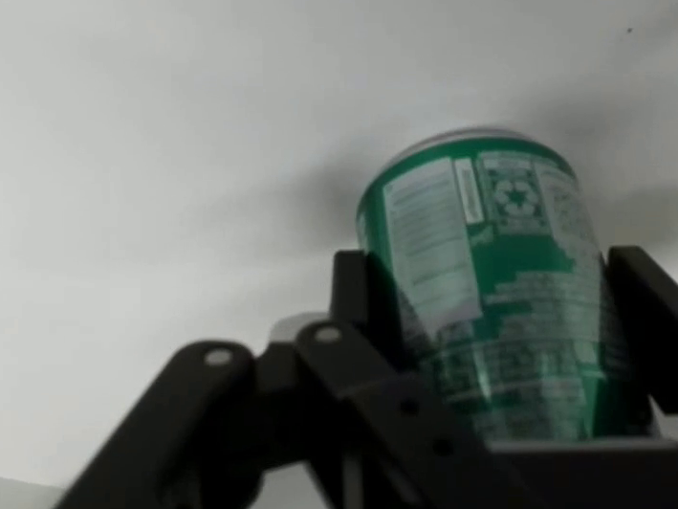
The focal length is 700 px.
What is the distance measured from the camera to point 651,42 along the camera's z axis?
0.138 meters

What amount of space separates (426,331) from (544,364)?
0.023 m

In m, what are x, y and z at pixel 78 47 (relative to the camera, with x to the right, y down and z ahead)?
(-0.048, -0.038, 0.129)

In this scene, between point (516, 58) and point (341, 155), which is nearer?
point (516, 58)

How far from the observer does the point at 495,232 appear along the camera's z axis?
14.0 centimetres

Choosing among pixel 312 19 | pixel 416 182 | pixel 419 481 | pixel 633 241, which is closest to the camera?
pixel 419 481

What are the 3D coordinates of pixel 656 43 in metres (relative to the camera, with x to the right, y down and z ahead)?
(0.065, -0.043, 0.139)

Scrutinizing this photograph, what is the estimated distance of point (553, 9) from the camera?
0.129 metres

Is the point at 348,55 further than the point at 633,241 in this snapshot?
No

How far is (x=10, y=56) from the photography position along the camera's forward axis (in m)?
0.130

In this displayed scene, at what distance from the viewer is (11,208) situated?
0.551 ft

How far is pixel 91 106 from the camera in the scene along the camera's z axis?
14.2cm

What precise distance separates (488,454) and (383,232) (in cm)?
7.7

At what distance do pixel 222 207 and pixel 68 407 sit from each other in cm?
14.4

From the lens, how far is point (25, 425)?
289 millimetres

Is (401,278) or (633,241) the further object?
(633,241)

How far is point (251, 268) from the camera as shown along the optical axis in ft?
0.652

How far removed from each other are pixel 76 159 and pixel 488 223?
0.091m

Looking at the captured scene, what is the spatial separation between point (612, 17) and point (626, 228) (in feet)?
0.261

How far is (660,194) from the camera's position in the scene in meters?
0.183

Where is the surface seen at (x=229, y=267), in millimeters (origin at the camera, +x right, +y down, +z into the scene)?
(-31, 3, 198)

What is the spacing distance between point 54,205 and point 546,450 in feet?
0.415

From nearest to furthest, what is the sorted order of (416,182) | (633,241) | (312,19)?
(312,19) → (416,182) → (633,241)
